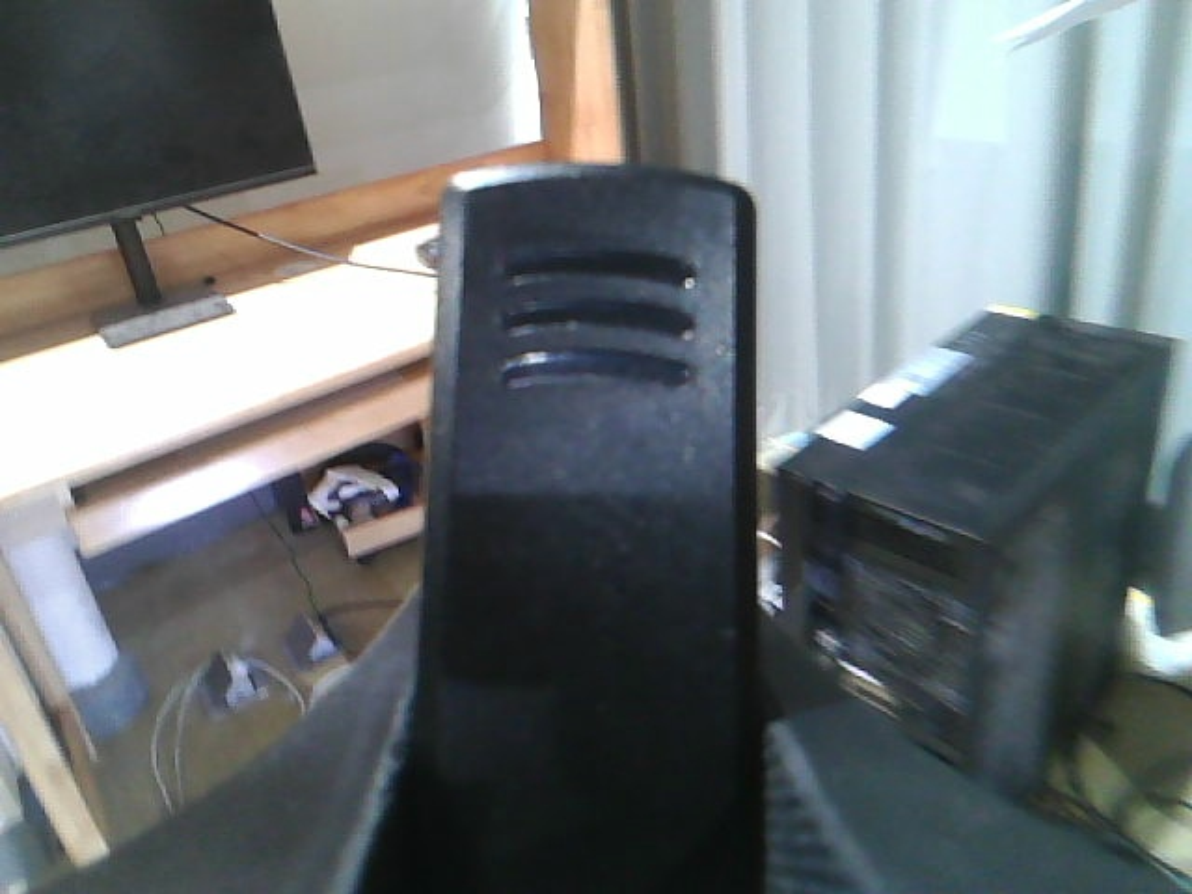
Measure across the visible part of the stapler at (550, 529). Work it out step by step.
True size: about 3.5 cm
Opposite edges: (425, 529), (753, 529)
Apparent size = 753 - 425 = 328 px
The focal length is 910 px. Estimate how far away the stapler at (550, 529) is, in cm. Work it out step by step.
Distance from the camera = focal length * true size / apparent size = 910 * 3.5 / 328 = 9.7 cm
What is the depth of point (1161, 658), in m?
1.435
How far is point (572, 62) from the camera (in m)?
1.575
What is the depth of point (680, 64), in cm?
189.5
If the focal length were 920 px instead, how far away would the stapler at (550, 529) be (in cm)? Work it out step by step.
Distance from the camera = focal length * true size / apparent size = 920 * 3.5 / 328 = 9.8 cm
